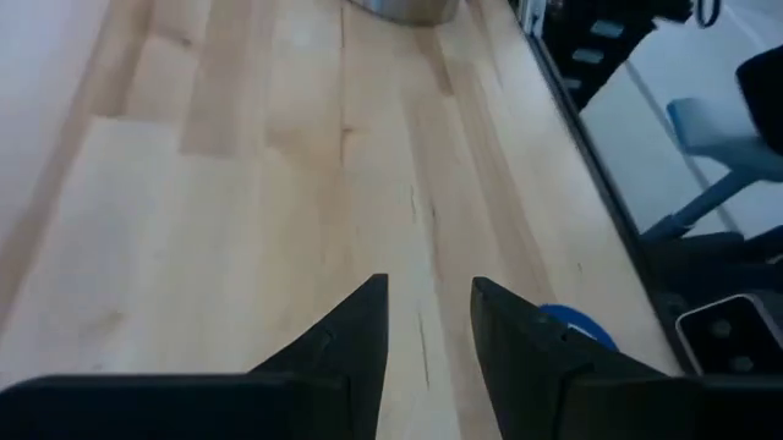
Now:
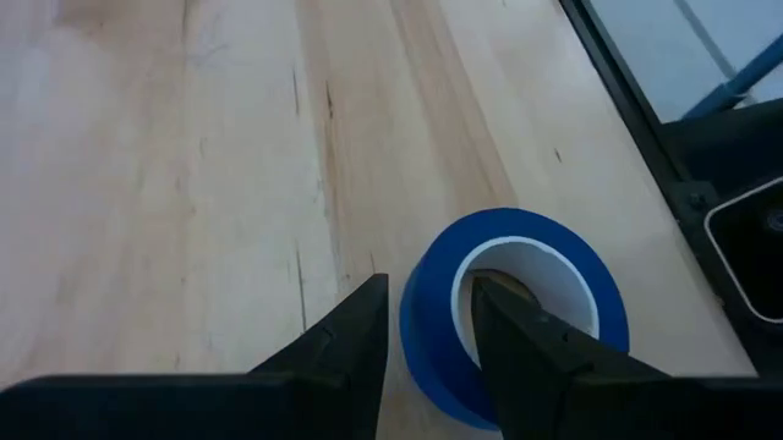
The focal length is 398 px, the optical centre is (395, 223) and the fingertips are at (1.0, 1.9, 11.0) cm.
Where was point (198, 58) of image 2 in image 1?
[351, 172]
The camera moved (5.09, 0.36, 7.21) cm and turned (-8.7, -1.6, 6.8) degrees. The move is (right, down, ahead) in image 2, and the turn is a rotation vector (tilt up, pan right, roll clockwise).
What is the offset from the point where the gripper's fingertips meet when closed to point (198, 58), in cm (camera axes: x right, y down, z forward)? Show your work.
In image 1: (351, 172)
Lens distortion: small
Without the rotation = (351, 172) rotated by (8.7, 1.6, -6.8) degrees = (352, 114)
Shift in x = 352 - 198 = 154 px
Pixels from centre = 352 - 395 = -43 px
Depth = (focal length · move right - pixels from centre · move ahead) / shift = (398 · 5.09 - (-43) · 7.21) / 154 = (2025.82 - (-310.03)) / 154 = 2335.85 / 154 = 15.2 cm
Right of the camera = (x - centre x) · depth / focal length = (198 - 395) · 15.2 / 398 = -7.5 cm
Down from the camera = (y - centre y) · depth / focal length = (58 - 223) · 15.2 / 398 = -6.3 cm
Offset = (right, down, depth) - fingertips = (-7.5, -6.3, 15.2) - (1.0, 1.9, 11.0) = (-8.5, -8.2, 4.2) cm
Would the fingertips close on that exact spot? no
